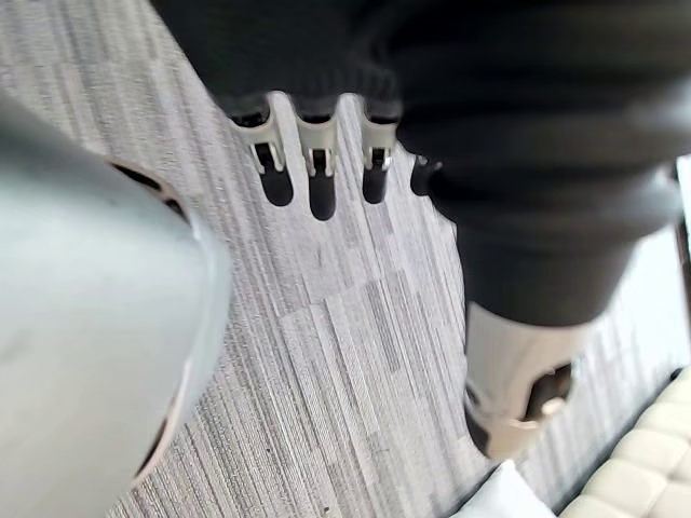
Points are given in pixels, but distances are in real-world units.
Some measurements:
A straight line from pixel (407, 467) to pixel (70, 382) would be 784 millimetres long.
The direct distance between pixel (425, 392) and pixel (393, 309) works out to 223 millimetres.
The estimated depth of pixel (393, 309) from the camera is 737 millimetres.
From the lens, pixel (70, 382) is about 123 millimetres away.
